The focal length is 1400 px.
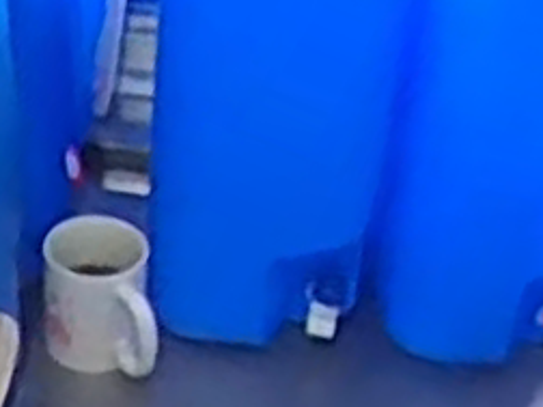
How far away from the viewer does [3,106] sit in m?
1.012

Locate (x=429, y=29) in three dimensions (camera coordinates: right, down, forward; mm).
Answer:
(128, -143, 1170)

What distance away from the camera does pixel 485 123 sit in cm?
133.3

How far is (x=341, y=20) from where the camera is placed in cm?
114.0

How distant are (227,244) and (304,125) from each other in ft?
0.637

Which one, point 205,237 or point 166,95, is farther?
point 205,237

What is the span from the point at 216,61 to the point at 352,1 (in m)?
0.146

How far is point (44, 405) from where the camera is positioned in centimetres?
110.1

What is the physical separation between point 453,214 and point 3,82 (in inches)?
23.64

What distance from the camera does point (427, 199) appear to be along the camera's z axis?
1440 mm

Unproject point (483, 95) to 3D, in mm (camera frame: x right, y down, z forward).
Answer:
(187, -96, 1285)

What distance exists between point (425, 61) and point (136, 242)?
0.965ft

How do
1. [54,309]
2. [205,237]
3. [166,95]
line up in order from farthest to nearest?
[205,237] → [166,95] → [54,309]

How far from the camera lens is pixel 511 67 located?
1.246 m

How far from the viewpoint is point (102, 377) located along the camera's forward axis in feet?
3.721

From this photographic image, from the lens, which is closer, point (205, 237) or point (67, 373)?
point (67, 373)

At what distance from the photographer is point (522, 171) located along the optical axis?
1409 mm

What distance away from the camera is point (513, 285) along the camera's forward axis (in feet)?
5.174

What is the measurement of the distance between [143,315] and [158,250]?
347 millimetres

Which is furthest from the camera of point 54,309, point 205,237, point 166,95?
point 205,237

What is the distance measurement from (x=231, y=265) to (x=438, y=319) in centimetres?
27.6

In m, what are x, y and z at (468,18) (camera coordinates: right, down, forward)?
(0.157, -0.150, 1.157)
